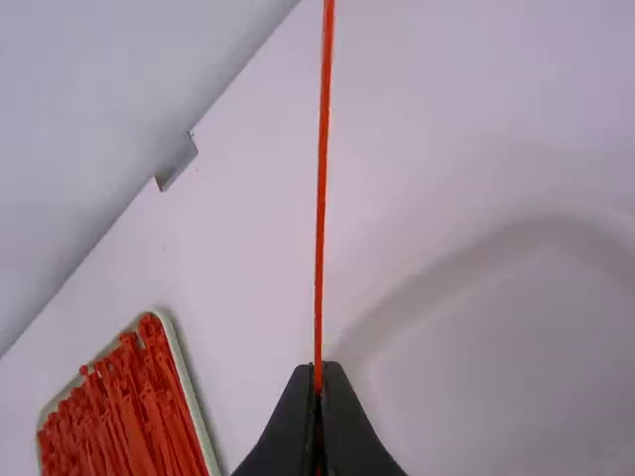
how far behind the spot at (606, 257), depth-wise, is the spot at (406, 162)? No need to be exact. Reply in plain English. The spot at (406, 162) is 76 millimetres farther back.
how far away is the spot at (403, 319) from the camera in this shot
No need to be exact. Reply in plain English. Looks like 243 millimetres.
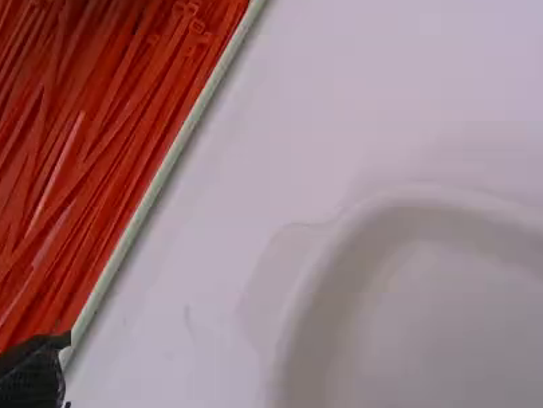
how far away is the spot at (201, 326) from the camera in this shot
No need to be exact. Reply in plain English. Looks like 297 millimetres.
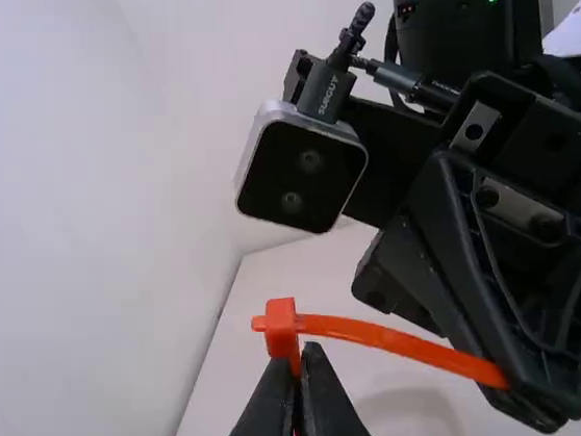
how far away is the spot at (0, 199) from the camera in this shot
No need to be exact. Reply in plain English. Looks like 477 millimetres.
